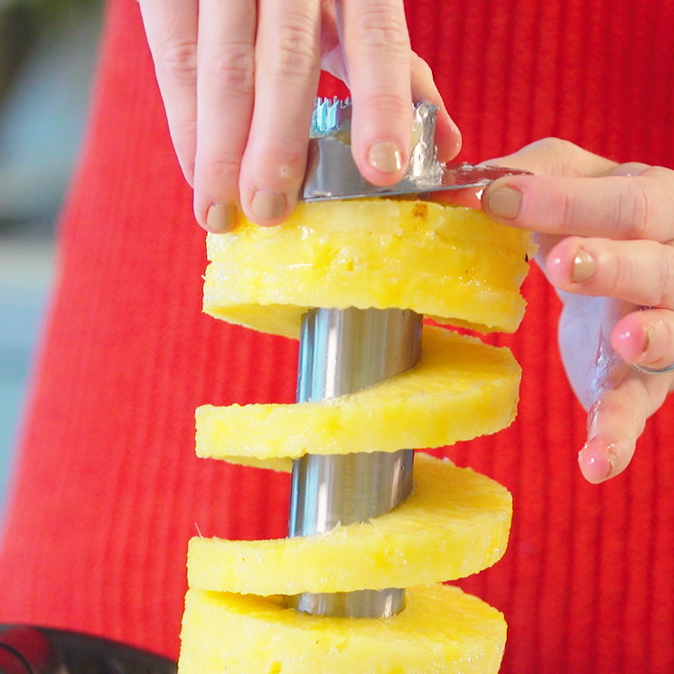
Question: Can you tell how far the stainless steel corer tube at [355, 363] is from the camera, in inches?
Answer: Roughly 26.4 in

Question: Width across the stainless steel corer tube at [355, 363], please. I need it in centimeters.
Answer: Roughly 3.0 cm

